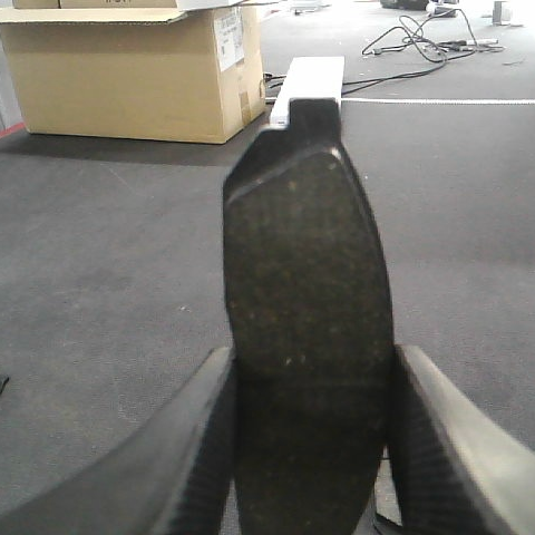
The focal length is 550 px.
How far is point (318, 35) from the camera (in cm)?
236.7
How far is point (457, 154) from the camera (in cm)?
99.9
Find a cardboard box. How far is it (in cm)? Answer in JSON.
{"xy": [152, 73], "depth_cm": 105.6}
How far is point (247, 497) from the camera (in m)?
0.12
